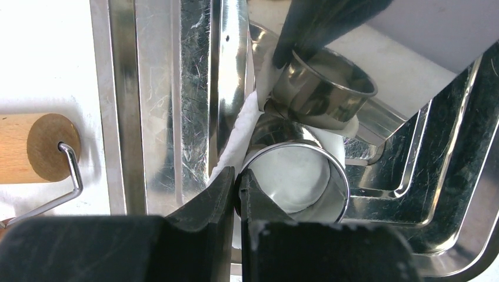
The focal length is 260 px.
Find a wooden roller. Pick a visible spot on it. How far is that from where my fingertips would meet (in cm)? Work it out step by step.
Where the fingertips would meet: at (239, 173), depth ≈ 14.9 cm
Wooden roller: at (33, 161), depth ≈ 13.0 cm
Ahead = object depth - fingertip depth = 13.0 - 14.9 = -1.9 cm
Right of the fingertips ≈ -10.5 cm
Down from the fingertips ≈ -0.8 cm
Total distance = sqrt(ahead^2 + right^2 + down^2) = sqrt((-1.9)^2 + (-10.5)^2 + (-0.8)^2) = 10.7 cm
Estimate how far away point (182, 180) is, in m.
0.171
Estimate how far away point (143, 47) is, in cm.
14.8
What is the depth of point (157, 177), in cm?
17.1
